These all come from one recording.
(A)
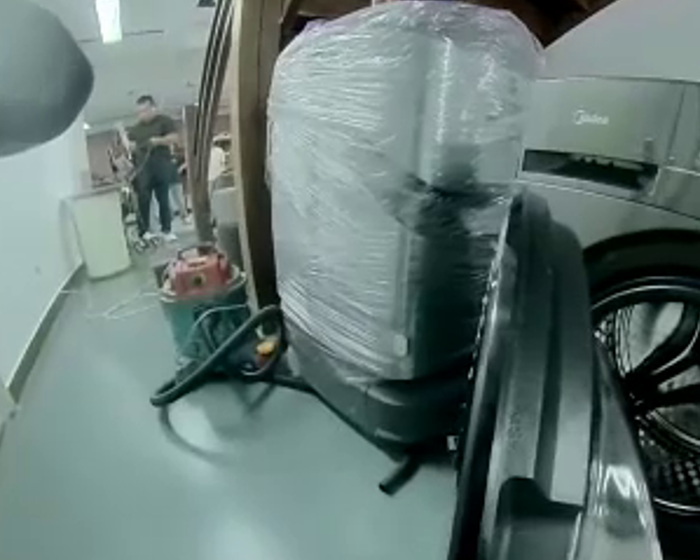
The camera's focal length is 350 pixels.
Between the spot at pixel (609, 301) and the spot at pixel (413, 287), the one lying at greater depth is the spot at pixel (413, 287).
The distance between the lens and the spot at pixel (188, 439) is 107.7 centimeters.
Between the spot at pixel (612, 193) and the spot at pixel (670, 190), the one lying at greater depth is the spot at pixel (612, 193).
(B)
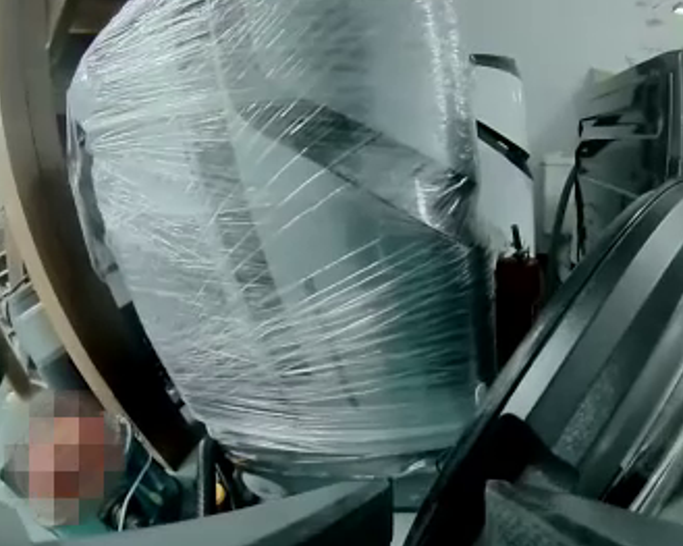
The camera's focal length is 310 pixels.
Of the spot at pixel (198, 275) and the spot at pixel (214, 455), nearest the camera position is the spot at pixel (198, 275).
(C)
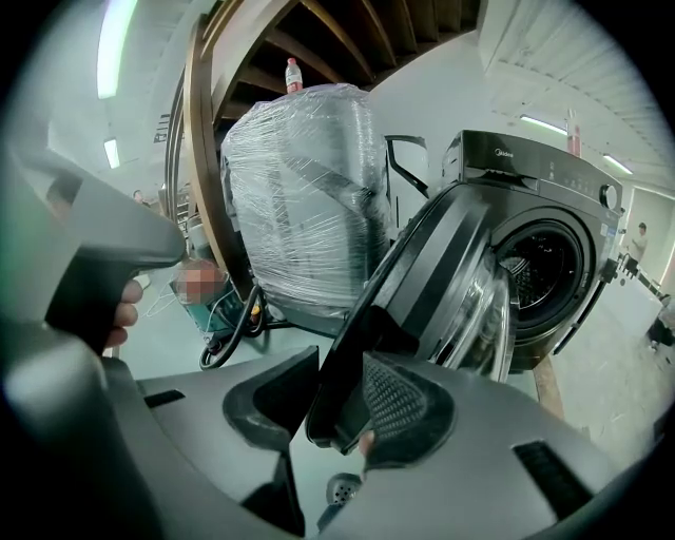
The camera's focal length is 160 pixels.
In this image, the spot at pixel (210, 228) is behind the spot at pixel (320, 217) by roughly 33.5 centimeters.
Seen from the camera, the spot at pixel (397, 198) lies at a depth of 111.3 centimeters.
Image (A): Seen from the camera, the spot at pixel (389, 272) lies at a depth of 79.6 centimeters.
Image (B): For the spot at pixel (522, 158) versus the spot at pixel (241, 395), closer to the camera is the spot at pixel (241, 395).
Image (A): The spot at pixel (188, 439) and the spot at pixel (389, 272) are 84.4 centimeters apart.
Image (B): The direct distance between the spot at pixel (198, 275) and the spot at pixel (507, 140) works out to 108.4 centimeters.
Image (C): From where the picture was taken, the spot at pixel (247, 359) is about 71.6 centimeters away.
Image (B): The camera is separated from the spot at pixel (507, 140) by 102.2 centimeters.
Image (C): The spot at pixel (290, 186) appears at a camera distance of 48.1 centimeters.
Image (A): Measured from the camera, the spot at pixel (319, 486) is 83.5 centimeters away.
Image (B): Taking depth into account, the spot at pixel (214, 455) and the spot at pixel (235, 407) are 16.2 centimeters apart.
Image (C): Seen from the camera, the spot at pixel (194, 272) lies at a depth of 67.1 centimeters.
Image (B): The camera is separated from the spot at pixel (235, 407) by 57.5 centimeters.
